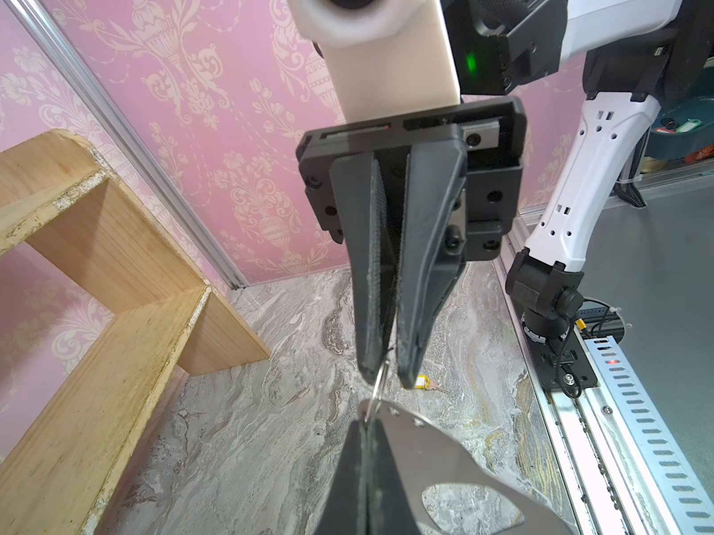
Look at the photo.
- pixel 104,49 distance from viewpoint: 23.2 in
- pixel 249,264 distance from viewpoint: 36.2 in
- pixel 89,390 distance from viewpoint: 17.3 in
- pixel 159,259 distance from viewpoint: 19.4 in
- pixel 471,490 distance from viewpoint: 15.1 in
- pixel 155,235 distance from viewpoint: 18.3 in
